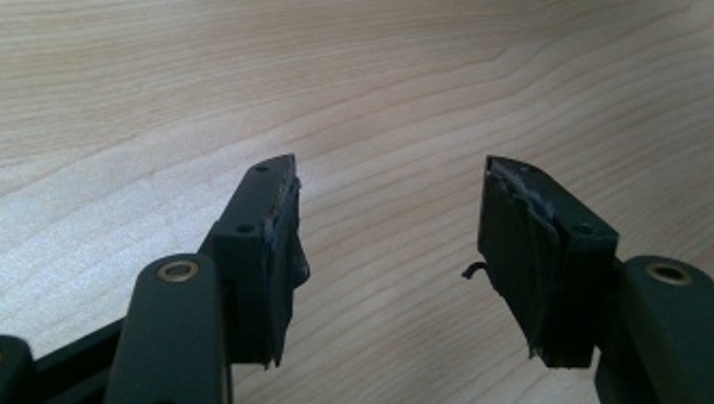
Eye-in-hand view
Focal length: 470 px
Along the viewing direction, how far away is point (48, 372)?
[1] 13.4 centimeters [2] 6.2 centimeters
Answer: 2
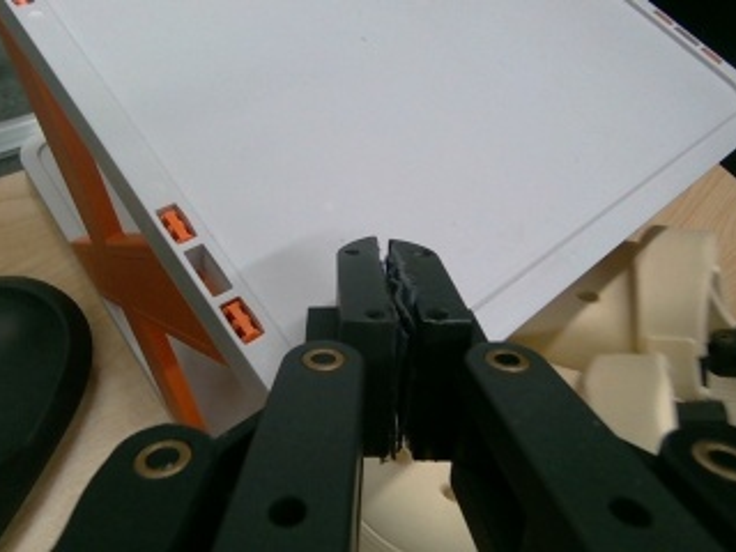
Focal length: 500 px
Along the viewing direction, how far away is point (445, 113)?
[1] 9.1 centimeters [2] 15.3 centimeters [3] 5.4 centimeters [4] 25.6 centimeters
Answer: 2
